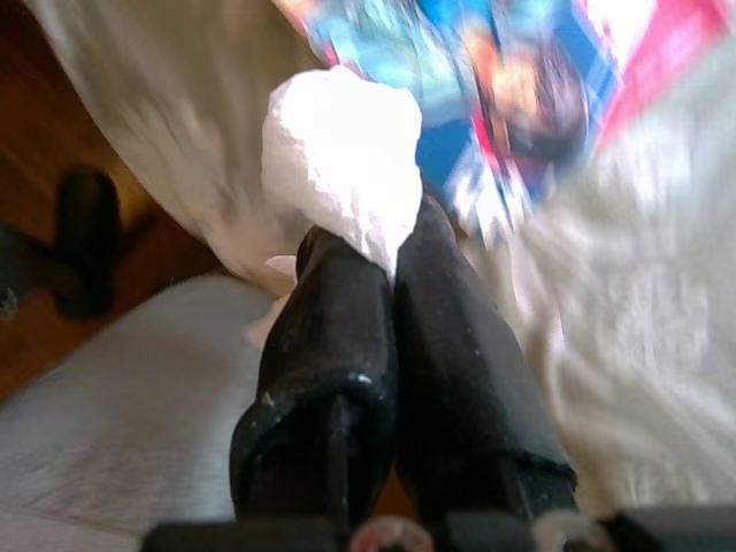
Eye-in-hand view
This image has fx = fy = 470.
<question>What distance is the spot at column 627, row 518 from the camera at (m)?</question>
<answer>Around 0.052 m.</answer>
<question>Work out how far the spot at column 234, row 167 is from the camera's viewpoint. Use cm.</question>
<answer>Somewhere near 23.2 cm.</answer>
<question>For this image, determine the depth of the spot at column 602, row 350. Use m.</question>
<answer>Maybe 0.216 m.</answer>
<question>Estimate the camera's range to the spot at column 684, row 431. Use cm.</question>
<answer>I'd say 22.0 cm.</answer>
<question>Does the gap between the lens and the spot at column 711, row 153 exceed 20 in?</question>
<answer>no</answer>
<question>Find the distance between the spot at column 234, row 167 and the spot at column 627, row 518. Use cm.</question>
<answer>It's about 21.9 cm.</answer>
